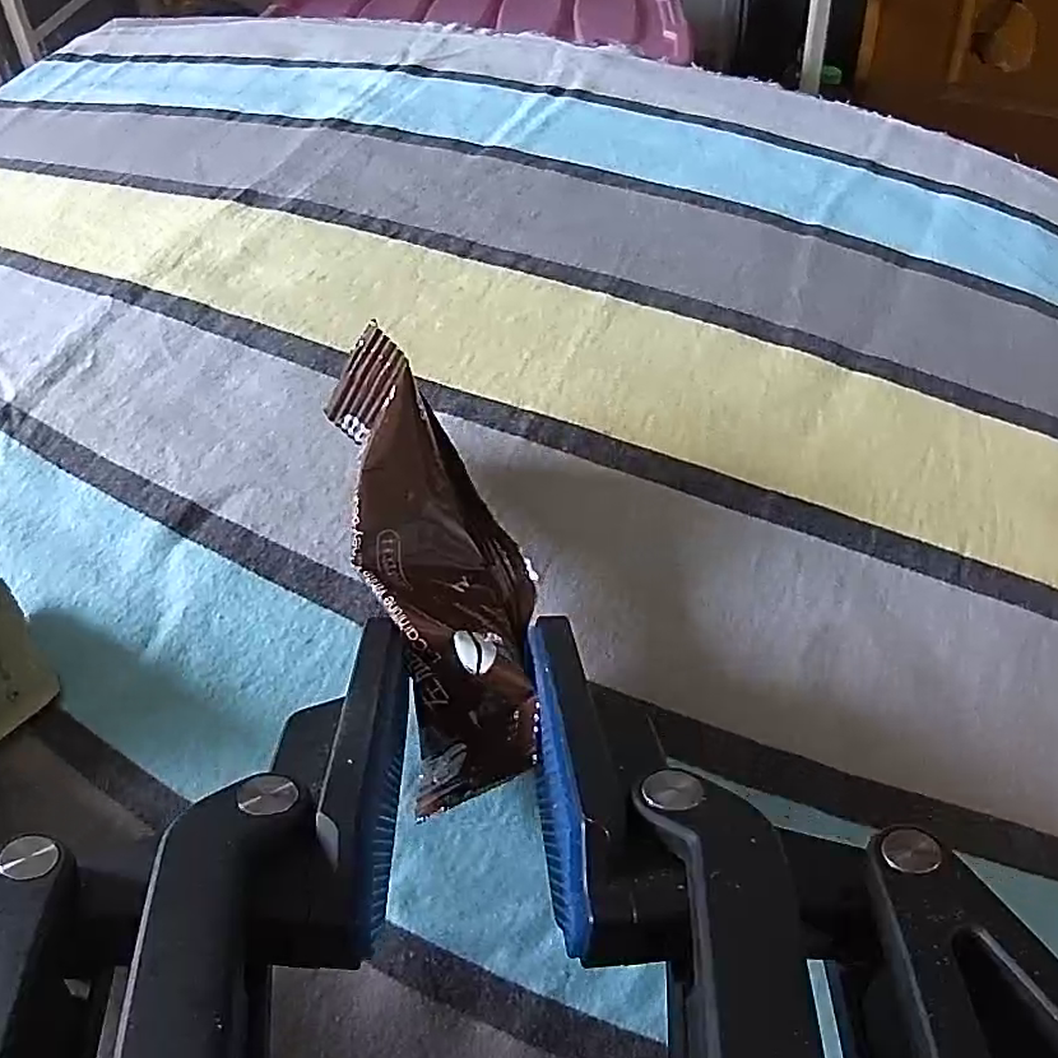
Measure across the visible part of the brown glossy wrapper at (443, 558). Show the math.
Real span ≈ 2.7 cm
Endpoints: (362, 579), (514, 540)
Span in pixels = √((514 - 362)² + (579 - 540)²) = 157 px
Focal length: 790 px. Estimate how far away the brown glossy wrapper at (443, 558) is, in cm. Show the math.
Distance from the camera = focal length · real span / span in pixels = 790 · 2.7 / 157 = 13.6 cm
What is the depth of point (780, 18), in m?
0.956
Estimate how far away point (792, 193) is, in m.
0.218
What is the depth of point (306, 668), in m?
0.134
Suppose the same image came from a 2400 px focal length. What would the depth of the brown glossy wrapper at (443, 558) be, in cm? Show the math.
Distance from the camera = focal length · real span / span in pixels = 2400 · 2.7 / 157 = 41.3 cm
